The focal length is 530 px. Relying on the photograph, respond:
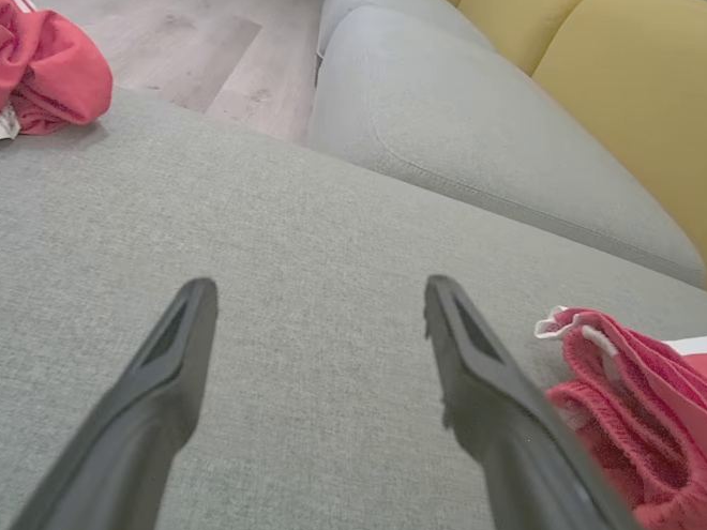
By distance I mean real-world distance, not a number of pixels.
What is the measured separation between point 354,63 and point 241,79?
722 millimetres

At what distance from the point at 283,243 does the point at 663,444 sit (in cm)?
21.3

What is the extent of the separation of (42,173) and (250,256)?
127 millimetres

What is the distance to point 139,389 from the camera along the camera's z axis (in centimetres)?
7.6

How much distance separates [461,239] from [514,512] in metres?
0.35

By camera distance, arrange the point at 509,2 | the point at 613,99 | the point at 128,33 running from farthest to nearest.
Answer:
the point at 509,2 > the point at 128,33 > the point at 613,99

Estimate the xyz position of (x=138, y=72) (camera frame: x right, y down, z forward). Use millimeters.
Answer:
(-582, -524, 1368)

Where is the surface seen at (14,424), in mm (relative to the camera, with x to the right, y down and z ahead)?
(-121, 57, 178)

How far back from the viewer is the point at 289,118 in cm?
151.1

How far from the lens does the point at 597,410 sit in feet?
0.80

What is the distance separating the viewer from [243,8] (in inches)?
91.99

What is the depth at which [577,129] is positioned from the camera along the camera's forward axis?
109.1cm

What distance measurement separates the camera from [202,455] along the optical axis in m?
0.20

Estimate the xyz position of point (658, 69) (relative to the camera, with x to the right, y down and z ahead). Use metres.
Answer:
(0.631, -0.407, 1.100)

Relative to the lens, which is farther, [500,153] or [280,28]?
[280,28]

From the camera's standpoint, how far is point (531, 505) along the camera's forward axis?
2.57 inches

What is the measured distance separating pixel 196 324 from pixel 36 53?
0.31 m

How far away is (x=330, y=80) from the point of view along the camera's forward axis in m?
1.14

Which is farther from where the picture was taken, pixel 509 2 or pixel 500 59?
pixel 509 2

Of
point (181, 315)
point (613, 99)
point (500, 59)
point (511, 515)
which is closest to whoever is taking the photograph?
point (511, 515)

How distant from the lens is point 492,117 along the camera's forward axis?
84.1 centimetres

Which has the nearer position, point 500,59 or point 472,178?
point 472,178

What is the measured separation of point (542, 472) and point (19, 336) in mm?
208
